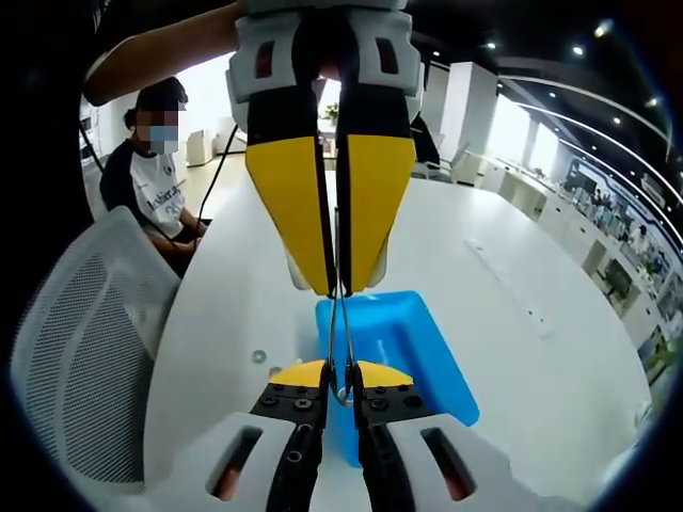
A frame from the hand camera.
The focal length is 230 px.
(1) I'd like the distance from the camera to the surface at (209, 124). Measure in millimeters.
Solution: 3098 mm
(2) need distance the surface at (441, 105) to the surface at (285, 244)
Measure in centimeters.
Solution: 457.3 cm
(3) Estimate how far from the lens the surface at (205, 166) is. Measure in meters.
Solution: 3.218 m
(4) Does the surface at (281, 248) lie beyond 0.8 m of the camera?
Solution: No
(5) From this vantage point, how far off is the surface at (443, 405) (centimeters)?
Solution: 17.9 cm
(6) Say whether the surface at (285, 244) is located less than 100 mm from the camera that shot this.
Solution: Yes
